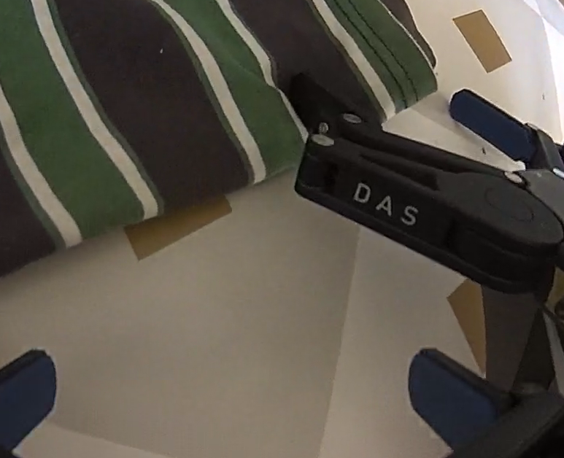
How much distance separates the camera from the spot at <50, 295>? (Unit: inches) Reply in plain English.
The depth is 6.5 inches.
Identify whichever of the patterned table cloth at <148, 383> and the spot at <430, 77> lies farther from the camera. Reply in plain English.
The farther one is the spot at <430, 77>.
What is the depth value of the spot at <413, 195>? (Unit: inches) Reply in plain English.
It's 6.2 inches away.
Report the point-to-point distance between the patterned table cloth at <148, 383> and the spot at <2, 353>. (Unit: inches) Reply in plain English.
Around 2.0 inches, point to point.
